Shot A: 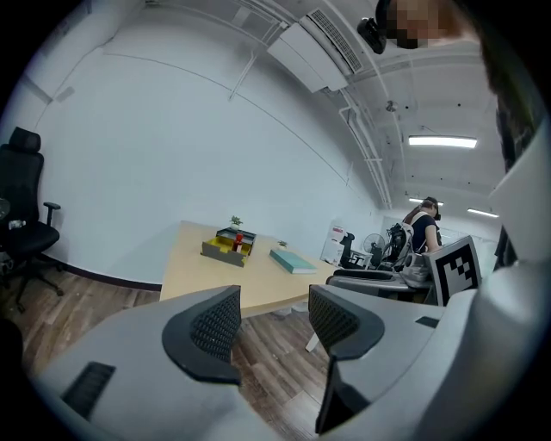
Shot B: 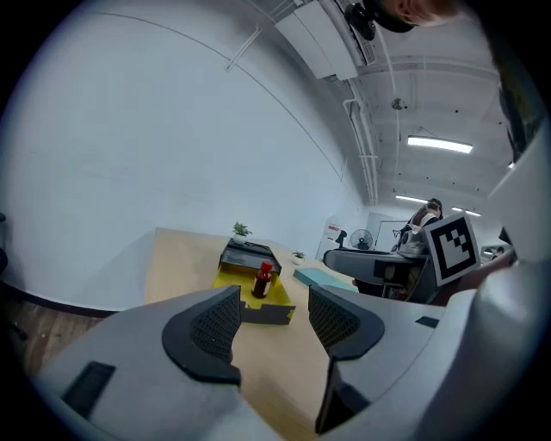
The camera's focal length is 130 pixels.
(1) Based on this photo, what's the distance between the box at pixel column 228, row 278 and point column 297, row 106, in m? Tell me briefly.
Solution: Best guess: 1.84 meters.
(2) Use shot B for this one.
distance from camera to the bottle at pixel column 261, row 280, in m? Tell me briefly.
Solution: Around 0.33 meters.
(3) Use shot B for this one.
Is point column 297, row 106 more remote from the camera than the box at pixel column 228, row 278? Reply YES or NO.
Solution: YES.
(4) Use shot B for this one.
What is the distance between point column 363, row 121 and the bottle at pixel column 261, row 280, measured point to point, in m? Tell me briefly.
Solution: Straight line: 2.52 meters.
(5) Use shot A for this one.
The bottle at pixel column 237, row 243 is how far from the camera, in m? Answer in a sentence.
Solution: The depth is 0.60 meters.
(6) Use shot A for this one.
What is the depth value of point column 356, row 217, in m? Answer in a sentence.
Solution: It's about 3.27 meters away.
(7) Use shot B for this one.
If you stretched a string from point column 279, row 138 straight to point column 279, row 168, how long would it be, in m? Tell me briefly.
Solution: Best guess: 0.32 meters.
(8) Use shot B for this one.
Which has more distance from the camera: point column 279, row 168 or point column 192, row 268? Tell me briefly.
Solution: Point column 279, row 168, by depth.
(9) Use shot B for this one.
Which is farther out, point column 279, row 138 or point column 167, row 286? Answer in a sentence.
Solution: Point column 279, row 138 is deeper.
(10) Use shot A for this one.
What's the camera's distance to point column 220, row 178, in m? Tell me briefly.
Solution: Somewhere near 1.16 meters.
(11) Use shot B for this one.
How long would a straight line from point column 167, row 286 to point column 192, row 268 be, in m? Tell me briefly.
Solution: About 0.13 meters, straight-line.
